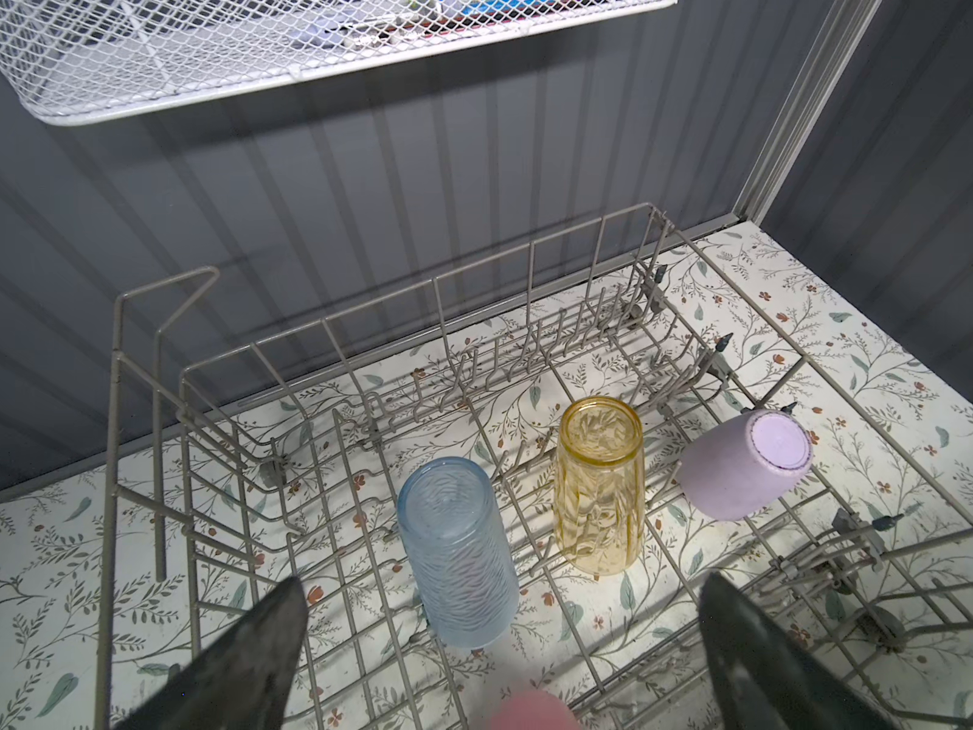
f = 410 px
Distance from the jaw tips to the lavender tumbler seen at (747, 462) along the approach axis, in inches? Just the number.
7.6
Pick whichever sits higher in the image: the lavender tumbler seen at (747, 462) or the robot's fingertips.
the lavender tumbler seen at (747, 462)
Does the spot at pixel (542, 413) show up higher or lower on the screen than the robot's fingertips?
higher
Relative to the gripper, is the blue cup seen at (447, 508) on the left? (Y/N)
Y
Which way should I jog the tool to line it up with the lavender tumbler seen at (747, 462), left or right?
right
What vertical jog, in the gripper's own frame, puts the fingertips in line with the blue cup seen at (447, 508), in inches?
down 4.4
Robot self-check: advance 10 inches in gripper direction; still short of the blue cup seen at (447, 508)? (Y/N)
N
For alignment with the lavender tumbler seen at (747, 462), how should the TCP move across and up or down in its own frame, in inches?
right 7.6, down 4.8
